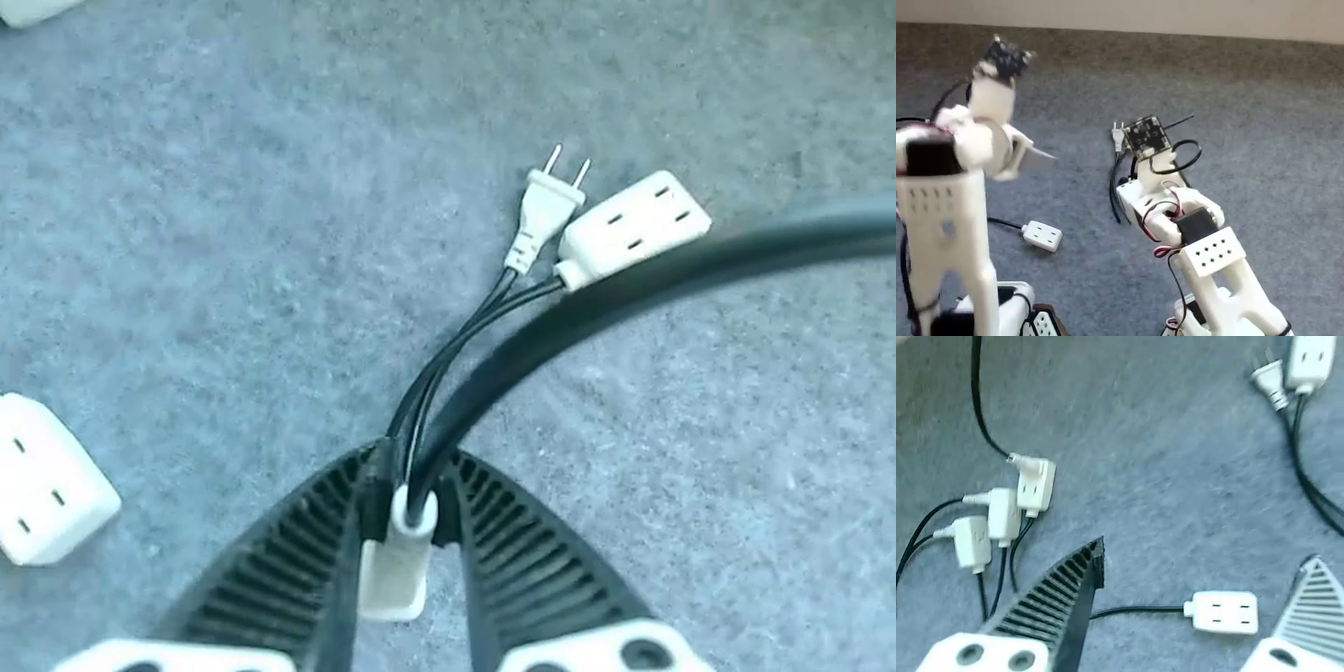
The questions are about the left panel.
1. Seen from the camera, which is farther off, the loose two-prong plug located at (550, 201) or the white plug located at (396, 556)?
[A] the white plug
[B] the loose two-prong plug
B
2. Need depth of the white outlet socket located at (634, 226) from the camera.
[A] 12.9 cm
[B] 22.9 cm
B
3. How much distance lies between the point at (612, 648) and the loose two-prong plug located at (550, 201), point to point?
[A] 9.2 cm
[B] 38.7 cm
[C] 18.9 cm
C
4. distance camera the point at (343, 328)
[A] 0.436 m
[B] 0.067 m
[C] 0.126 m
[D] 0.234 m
D
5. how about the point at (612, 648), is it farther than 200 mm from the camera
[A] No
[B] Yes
A
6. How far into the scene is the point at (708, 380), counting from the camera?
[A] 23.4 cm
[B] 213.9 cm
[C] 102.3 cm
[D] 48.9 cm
A
